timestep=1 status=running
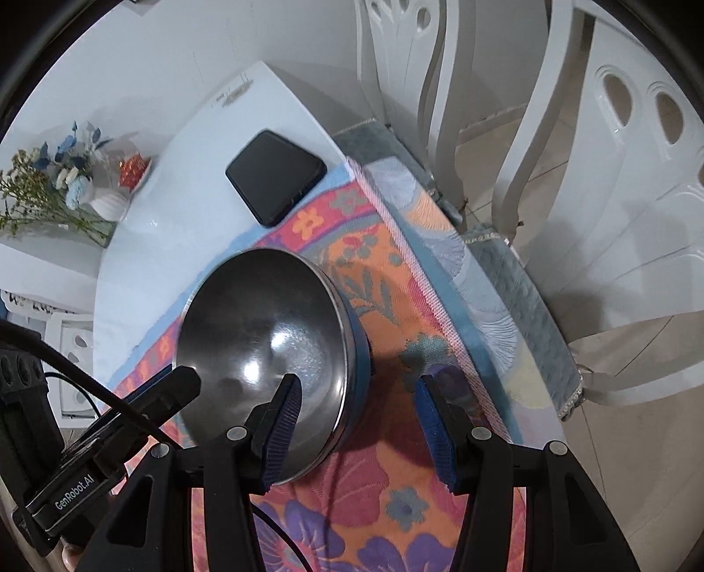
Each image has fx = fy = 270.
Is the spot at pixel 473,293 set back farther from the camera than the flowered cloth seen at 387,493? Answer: yes
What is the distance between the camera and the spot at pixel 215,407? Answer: around 6 inches
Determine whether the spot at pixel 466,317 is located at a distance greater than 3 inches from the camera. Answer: yes
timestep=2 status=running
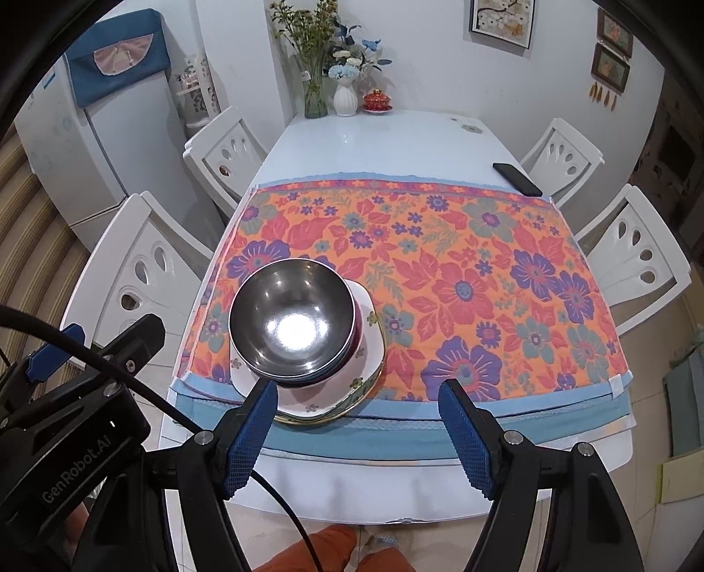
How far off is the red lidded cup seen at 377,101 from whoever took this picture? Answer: around 31 inches
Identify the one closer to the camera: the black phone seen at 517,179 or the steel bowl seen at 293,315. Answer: the steel bowl
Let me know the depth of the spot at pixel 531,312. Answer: around 15 inches
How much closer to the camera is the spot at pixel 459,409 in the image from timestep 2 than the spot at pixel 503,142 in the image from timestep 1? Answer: 32 inches
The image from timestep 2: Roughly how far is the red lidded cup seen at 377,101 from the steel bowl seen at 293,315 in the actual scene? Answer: around 38 inches
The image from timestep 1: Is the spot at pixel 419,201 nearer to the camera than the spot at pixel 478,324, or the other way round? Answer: the spot at pixel 478,324
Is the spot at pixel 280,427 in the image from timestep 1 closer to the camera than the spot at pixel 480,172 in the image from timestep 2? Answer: yes
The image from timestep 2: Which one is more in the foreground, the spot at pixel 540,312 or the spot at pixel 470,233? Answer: the spot at pixel 540,312
